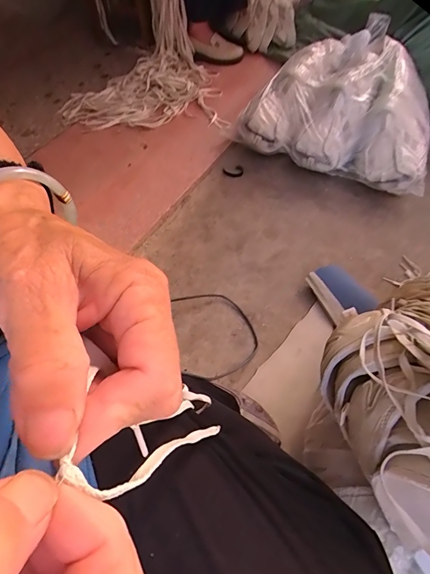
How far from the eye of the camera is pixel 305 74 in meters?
1.008

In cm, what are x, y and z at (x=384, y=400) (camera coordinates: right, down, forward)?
(15.9, 10.6, 33.4)

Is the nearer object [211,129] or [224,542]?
[224,542]

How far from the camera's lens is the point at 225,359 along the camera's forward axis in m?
0.669

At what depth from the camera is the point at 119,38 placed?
1.475 metres

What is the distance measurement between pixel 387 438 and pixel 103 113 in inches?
49.06

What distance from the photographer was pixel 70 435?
10.7cm

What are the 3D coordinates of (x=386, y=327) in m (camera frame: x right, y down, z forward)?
(0.186, 0.044, 0.384)

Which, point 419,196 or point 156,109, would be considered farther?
point 156,109

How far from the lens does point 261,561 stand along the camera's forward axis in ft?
0.708

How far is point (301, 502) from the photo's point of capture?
269 millimetres

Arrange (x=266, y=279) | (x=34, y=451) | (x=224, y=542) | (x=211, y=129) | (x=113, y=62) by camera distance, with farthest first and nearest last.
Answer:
(x=113, y=62), (x=211, y=129), (x=266, y=279), (x=224, y=542), (x=34, y=451)

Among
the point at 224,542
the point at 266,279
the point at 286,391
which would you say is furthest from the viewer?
the point at 266,279

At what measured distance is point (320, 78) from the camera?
38.02 inches

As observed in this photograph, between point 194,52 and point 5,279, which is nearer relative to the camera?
point 5,279

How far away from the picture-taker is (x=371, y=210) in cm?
88.1

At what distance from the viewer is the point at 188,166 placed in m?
0.969

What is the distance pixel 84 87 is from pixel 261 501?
57.45 inches

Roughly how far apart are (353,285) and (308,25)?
1.156 meters

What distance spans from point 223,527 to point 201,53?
1.622 meters

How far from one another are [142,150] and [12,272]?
1.039 meters

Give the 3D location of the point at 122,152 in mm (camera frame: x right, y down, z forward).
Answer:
(-281, -406, 1059)

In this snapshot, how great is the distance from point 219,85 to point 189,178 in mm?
513
